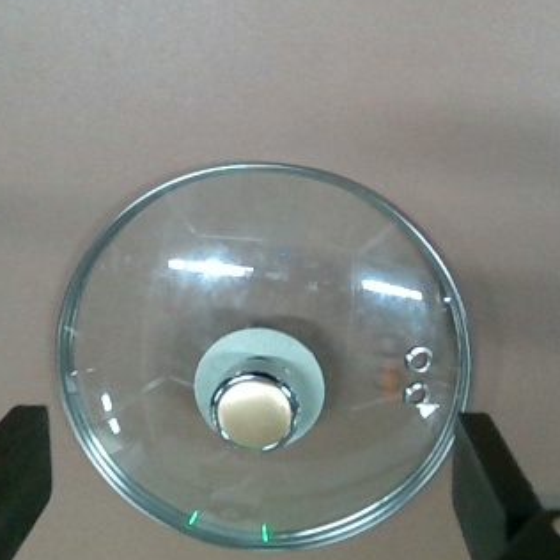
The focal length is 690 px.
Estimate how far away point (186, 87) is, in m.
0.376
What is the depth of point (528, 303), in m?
0.393
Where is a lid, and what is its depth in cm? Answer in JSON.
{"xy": [149, 307], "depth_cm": 39.8}
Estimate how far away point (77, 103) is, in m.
0.379
